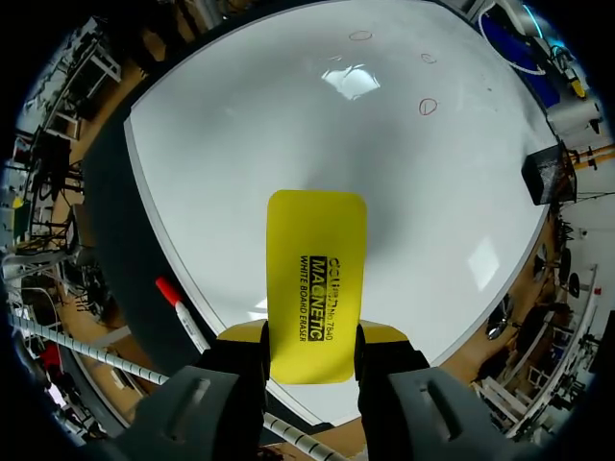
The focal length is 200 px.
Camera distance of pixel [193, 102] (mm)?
188 mm
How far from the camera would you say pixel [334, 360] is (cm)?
8.6 cm
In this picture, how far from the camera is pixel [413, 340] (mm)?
182 mm
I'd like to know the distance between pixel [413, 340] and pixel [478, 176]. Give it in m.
0.213 m
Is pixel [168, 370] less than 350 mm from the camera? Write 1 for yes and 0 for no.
1
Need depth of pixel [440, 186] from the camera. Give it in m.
0.183 m
